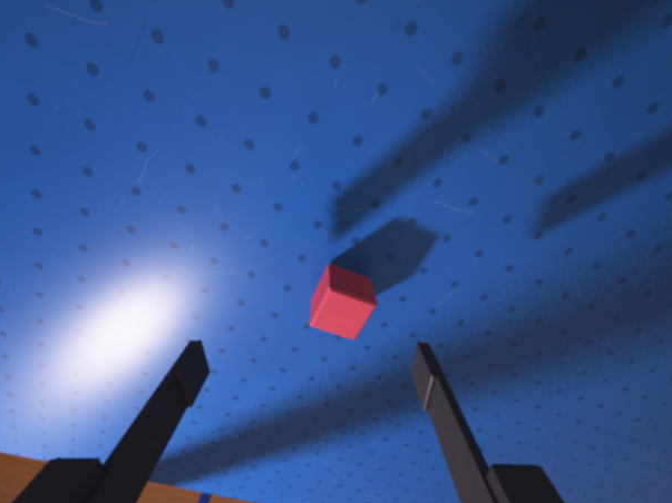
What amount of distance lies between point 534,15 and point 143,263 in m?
0.235

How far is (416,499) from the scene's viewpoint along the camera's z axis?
0.293 m

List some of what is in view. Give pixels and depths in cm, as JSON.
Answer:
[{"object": "cube", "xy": [342, 302], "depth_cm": 13.0}]

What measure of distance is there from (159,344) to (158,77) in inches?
6.76

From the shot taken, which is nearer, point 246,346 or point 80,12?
point 80,12

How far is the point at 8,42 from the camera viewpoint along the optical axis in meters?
0.099

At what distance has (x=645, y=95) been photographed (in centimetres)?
12.0

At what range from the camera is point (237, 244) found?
0.473 ft

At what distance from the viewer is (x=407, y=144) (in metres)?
0.124

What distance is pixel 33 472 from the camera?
1.378 metres

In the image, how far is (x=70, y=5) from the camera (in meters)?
0.095

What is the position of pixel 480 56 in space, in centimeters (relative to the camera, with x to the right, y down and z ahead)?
(6.4, -8.8, 11.0)

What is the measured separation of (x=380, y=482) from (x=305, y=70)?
38.0 cm

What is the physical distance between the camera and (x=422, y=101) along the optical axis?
0.383 ft

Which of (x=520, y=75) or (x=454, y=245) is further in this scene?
(x=454, y=245)

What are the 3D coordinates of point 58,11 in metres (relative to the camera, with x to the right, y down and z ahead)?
(-0.117, -0.101, 0.095)

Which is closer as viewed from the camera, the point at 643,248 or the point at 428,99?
the point at 428,99

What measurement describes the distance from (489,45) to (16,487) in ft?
9.550
